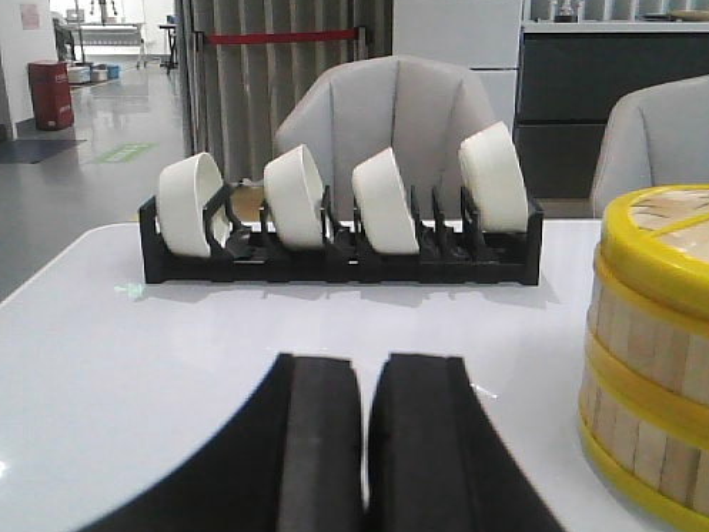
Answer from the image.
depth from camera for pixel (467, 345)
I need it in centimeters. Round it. 59 cm.
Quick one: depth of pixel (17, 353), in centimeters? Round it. That's 58 cm.
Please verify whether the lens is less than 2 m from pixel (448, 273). yes
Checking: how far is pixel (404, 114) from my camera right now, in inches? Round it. Pixel (404, 114) sits about 62 in away.
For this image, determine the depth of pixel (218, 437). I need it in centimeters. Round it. It's about 9 cm away.
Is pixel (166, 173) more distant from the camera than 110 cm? no
